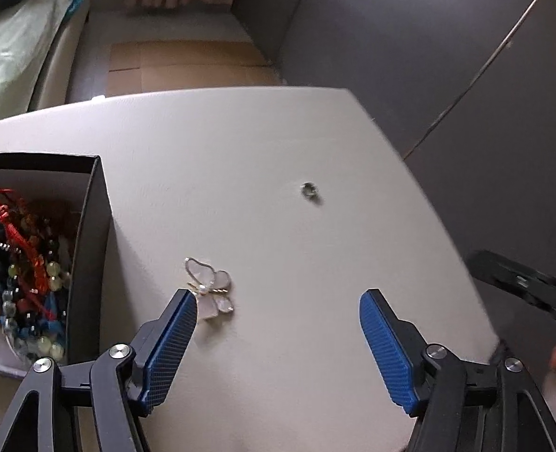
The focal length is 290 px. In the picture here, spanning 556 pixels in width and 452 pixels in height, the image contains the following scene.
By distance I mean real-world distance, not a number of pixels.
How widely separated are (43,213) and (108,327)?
0.269 feet

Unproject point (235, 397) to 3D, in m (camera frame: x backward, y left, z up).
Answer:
(-0.143, 0.024, -0.098)

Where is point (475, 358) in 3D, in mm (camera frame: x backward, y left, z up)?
(-201, -181, -124)

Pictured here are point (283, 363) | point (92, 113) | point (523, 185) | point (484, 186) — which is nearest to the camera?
point (283, 363)

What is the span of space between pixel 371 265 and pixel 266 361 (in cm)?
11.2

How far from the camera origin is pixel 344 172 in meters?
0.260

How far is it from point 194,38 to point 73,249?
1304 millimetres

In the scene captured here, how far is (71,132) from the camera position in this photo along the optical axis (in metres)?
0.186

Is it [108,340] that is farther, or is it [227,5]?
[227,5]

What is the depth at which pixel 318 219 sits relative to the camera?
22.5 cm

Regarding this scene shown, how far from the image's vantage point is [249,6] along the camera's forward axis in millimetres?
1140

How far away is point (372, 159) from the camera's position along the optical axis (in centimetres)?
28.3

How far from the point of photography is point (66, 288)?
11.5 centimetres

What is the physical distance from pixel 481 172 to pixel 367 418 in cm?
55.3

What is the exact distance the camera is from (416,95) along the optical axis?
0.586m

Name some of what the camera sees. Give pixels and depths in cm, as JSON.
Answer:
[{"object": "box", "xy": [98, 229], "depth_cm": 13.7}]

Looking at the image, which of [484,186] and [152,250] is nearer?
[152,250]

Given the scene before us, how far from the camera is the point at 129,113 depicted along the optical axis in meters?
0.215
